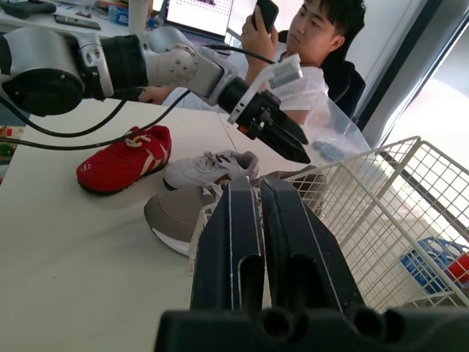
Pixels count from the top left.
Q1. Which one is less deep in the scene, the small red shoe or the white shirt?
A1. The closer one is the small red shoe.

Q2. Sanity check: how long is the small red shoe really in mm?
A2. About 153 mm, I think.

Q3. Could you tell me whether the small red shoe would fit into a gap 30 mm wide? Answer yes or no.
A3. no

